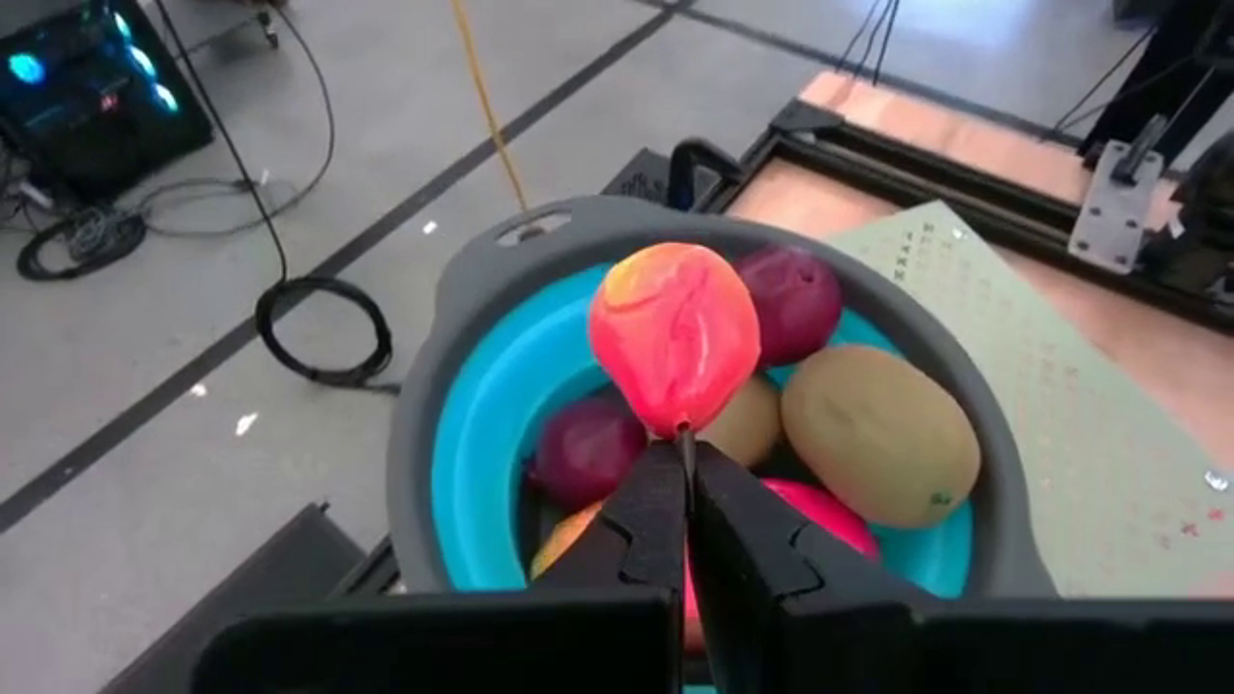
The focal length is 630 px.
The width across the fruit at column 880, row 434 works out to 6.6 cm.
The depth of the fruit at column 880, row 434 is 19.2 cm.
